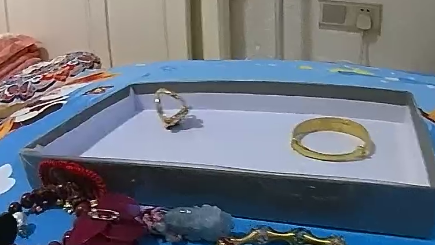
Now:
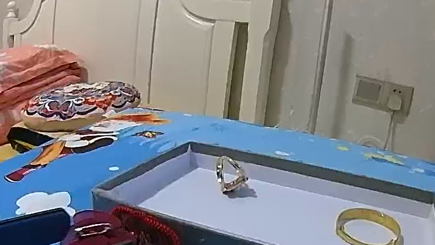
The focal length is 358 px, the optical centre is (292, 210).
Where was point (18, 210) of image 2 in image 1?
out of view
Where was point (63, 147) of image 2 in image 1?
[12, 123]
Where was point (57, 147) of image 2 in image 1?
[6, 125]
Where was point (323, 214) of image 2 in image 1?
[276, 130]
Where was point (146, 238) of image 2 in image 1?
[72, 187]
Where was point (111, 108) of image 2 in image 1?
[69, 78]
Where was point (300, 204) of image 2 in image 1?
[252, 124]
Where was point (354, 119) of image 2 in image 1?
[322, 45]
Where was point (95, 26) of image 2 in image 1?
[47, 5]
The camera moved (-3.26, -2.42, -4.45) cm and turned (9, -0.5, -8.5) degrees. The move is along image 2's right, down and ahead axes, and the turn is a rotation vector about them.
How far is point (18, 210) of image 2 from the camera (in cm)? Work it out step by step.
Match in image 1: out of view, so can't triangulate
Depth ≈ 27.9 cm
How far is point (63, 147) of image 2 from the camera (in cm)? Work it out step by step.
Match in image 1: (12, 123)
Lens distortion: too large to triangulate
Depth ≈ 43.6 cm
